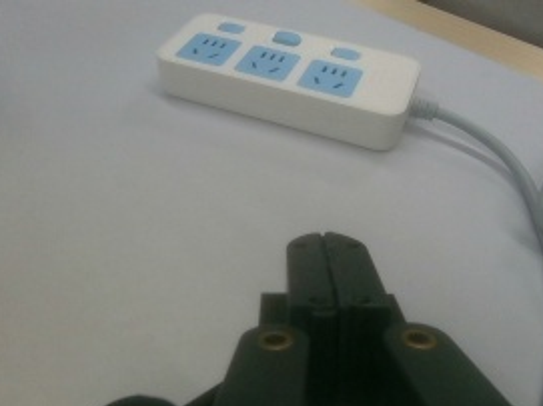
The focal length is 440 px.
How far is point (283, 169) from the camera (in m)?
0.262
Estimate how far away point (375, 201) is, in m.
0.249
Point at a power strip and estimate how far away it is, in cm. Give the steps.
Position in the image: (309, 83)
Edges: (165, 44), (407, 107)
Apparent size = sqrt((407 - 165)^2 + (107 - 44)^2) = 250 px
Real size: about 16.5 cm
Distance from the camera = focal length * real size / apparent size = 440 * 16.5 / 250 = 29.0 cm
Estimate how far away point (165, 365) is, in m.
0.187
